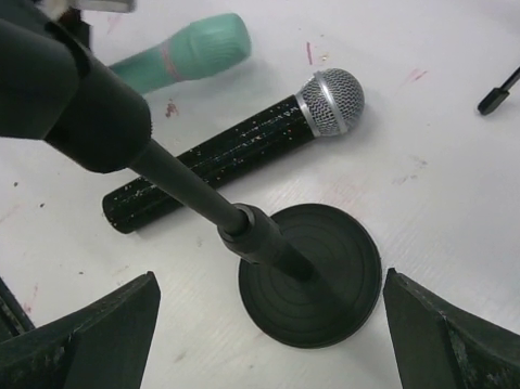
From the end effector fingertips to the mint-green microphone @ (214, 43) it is 259 mm.
